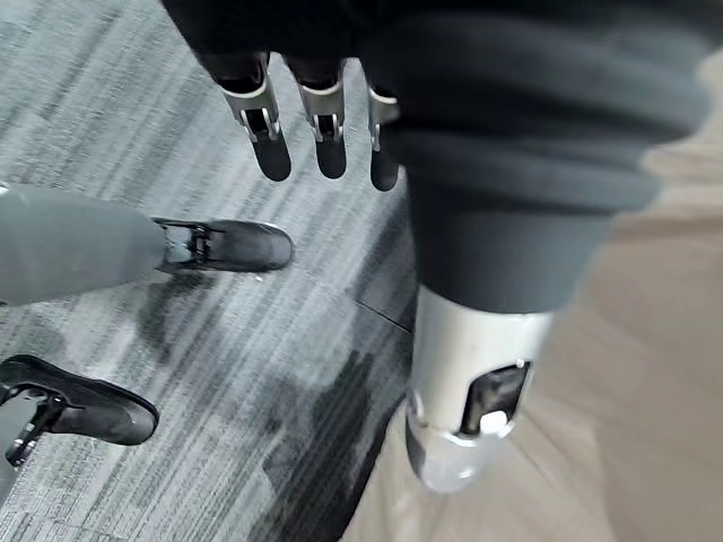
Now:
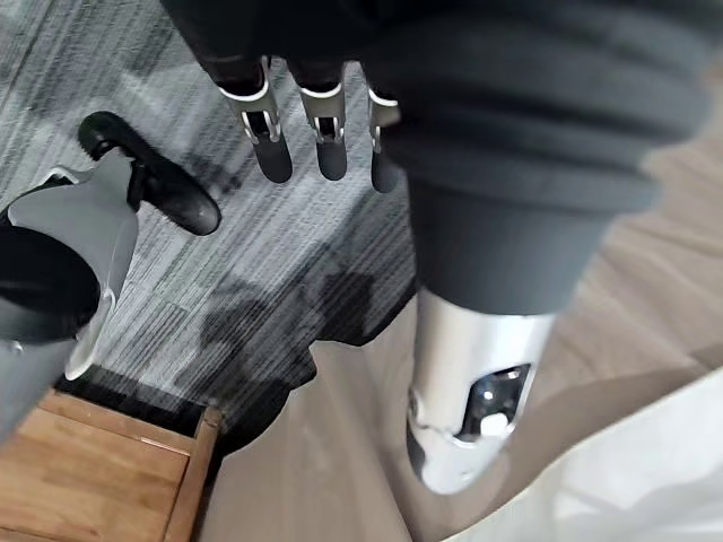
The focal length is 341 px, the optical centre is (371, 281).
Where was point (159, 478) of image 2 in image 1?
out of view
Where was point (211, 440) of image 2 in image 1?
out of view
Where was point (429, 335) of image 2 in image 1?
on the gripper
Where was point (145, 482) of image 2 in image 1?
out of view
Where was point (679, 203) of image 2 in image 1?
[594, 374]
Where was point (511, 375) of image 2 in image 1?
on the gripper
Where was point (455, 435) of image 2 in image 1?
on the gripper
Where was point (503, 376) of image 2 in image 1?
on the gripper
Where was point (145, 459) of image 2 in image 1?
out of view
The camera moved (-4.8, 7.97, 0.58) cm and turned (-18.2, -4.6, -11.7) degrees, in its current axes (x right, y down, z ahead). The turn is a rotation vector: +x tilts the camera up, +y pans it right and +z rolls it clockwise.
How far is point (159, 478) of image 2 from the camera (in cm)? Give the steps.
Same point in image 1: out of view, so can't triangulate
Estimated depth: about 56.3 cm
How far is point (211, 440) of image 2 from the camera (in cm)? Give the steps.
Same point in image 1: out of view, so can't triangulate
Estimated depth: about 66.5 cm
